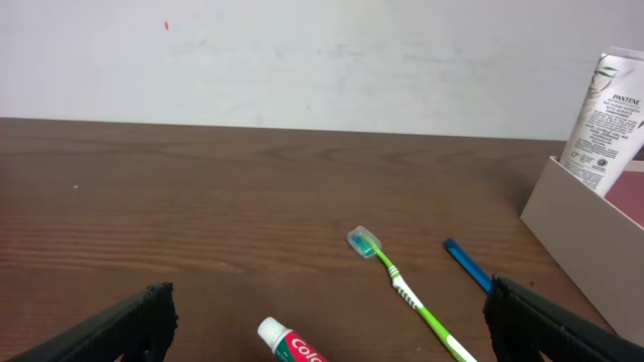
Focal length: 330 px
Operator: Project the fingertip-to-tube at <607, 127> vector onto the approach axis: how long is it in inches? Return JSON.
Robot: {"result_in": 9.5}
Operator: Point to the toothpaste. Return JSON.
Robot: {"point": [297, 345]}
